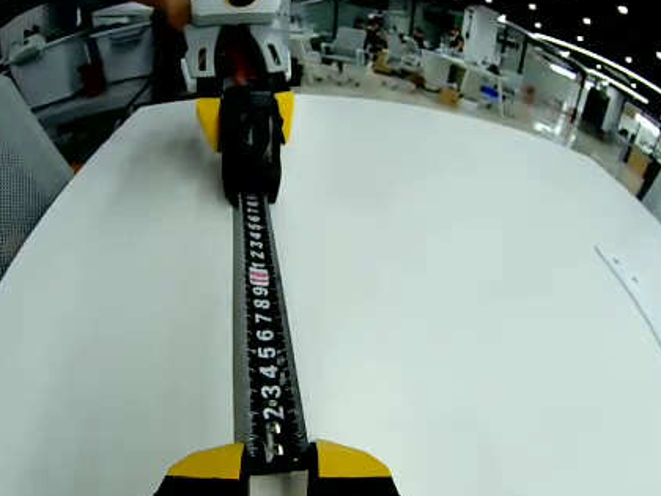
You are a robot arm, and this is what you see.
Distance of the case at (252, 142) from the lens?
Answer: 0.248 m
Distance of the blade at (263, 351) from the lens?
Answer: 0.145 m
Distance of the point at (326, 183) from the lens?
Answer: 0.314 m
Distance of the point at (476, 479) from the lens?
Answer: 0.117 m
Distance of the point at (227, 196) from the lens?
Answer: 0.270 m
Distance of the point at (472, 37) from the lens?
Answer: 4.152 m
